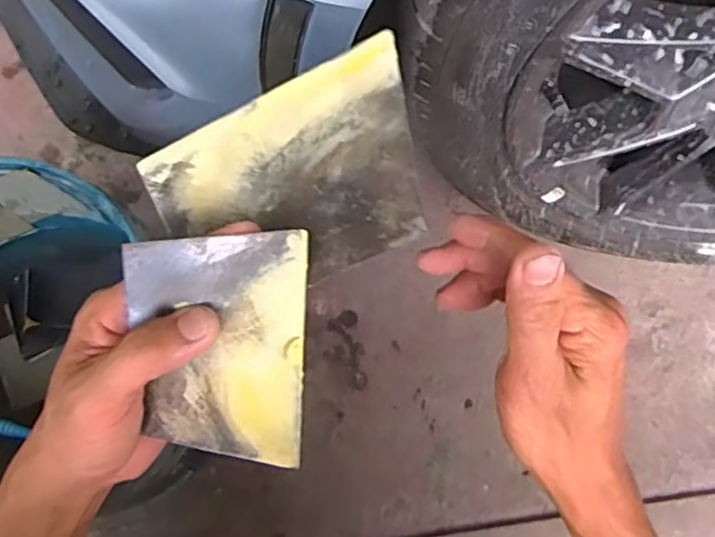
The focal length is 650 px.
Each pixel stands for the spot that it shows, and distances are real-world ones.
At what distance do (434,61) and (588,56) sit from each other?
10.5 cm

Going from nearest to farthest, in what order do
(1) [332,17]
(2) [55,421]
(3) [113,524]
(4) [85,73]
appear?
(2) [55,421] < (1) [332,17] < (4) [85,73] < (3) [113,524]

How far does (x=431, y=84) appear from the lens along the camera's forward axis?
0.483 meters

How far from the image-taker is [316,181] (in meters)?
0.308

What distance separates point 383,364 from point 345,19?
47.3 centimetres

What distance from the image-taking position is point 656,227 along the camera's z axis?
69.9 centimetres

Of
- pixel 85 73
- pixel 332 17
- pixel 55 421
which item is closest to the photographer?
pixel 55 421

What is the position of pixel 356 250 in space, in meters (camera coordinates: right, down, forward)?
(0.000, -0.008, 0.298)

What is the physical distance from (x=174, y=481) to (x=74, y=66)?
1.500ft

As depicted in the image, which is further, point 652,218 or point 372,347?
point 372,347

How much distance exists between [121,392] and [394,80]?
0.621ft

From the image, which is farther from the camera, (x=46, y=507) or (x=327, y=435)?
(x=327, y=435)

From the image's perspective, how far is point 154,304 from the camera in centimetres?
31.3

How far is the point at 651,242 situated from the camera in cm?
71.5

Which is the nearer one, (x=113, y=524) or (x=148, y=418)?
(x=148, y=418)

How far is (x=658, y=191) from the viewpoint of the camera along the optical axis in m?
0.632

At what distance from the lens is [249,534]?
746 mm

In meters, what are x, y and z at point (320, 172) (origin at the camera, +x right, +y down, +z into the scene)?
(-0.017, -0.045, 0.308)

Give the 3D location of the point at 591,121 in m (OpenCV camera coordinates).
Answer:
(0.195, -0.122, 0.543)

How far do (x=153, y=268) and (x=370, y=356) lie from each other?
0.505 m

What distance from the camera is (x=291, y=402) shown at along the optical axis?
321 millimetres

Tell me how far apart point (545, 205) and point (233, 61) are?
0.349 meters

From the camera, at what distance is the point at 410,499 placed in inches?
29.03
